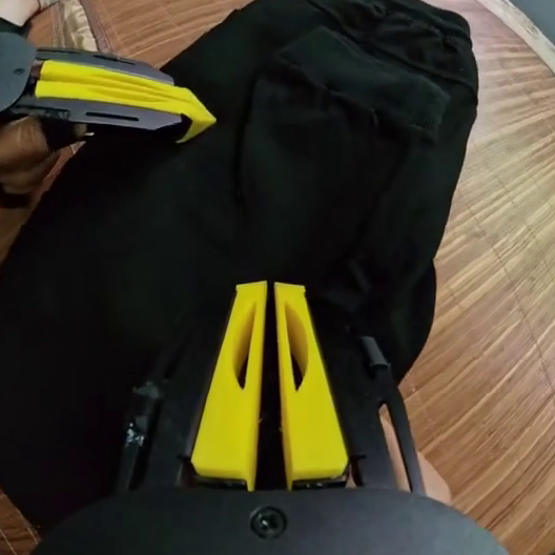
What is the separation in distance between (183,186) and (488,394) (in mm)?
243

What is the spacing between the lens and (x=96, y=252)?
15.2 cm

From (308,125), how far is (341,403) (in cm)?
16.7

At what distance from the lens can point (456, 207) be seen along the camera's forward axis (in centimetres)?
19.1

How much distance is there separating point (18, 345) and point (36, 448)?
6.7 cm

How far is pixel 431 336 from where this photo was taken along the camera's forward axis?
17.2 cm

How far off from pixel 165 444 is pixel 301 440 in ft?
0.106

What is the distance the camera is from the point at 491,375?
0.165 meters

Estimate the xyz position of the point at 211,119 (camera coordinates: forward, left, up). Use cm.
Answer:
(17.2, 4.2, 10.2)

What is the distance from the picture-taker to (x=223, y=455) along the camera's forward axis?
0.058 metres

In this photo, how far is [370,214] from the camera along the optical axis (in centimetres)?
15.9

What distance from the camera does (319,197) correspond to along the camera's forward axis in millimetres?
165

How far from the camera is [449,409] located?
159mm

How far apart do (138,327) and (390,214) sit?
0.152m

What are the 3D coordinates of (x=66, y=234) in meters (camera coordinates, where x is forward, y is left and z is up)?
(0.154, 0.131, 0.029)

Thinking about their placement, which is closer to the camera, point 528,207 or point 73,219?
point 73,219

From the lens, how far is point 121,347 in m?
0.142

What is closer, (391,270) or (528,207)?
(391,270)

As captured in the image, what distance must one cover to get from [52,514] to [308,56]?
1.220 feet

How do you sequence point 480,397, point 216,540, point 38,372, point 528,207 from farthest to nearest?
point 528,207
point 480,397
point 38,372
point 216,540

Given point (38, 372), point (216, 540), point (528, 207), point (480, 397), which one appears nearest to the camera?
point (216, 540)

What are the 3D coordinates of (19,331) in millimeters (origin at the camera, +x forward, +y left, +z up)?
(141, 165, -31)
